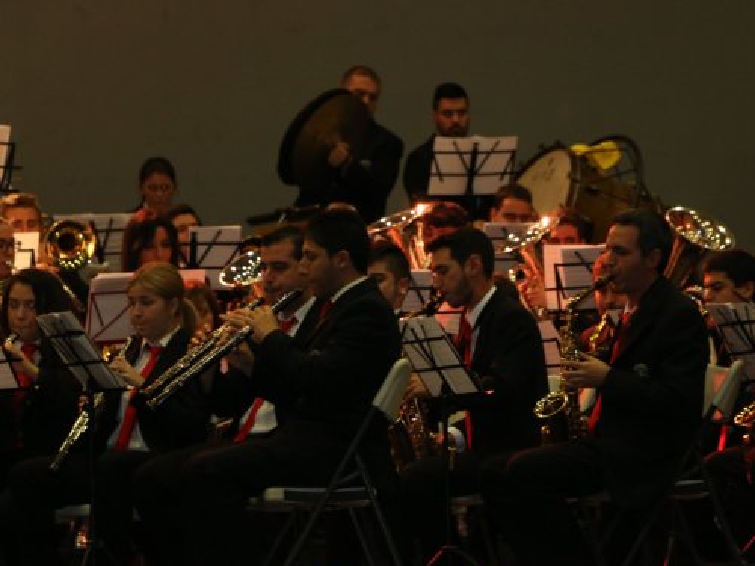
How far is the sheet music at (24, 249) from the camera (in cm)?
1839.1
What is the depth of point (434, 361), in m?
13.05
